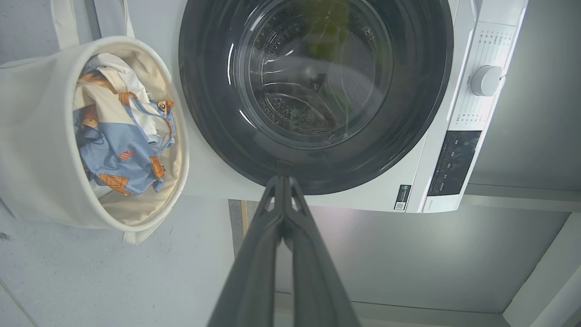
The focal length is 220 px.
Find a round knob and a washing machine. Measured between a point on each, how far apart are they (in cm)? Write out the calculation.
Round knob: at (485, 81), depth ≈ 39.6 cm
Washing machine: at (488, 40), depth ≈ 37.1 cm
Gap in the image plane ≈ 6.6 cm
Depth gap = 39.6 - 37.1 = 2.5 cm
Distance = sqrt(gap in the image plane^2 + depth gap^2) = sqrt(6.6^2 + 2.5^2) = 7.1 cm
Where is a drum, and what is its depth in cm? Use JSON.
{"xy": [317, 95], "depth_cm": 47.6}
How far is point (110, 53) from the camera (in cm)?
33.6
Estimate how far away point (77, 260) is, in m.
0.471
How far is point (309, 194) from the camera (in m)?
0.485
